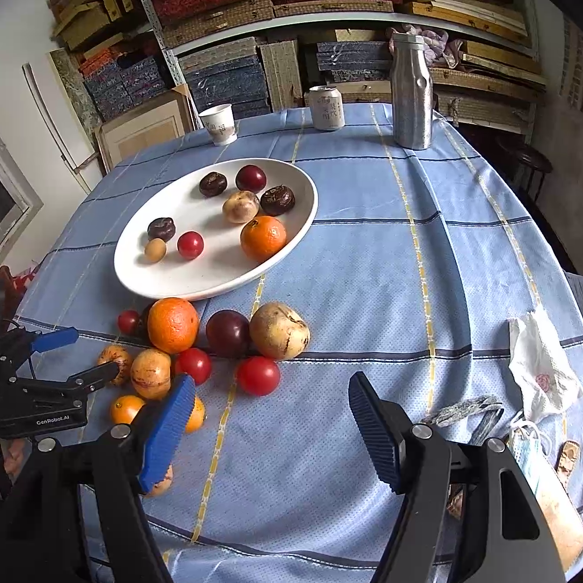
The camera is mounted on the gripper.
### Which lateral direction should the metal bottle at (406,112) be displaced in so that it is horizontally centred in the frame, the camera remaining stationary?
left

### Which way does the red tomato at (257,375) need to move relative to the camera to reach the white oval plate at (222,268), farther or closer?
farther

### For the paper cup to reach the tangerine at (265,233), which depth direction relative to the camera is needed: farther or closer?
closer

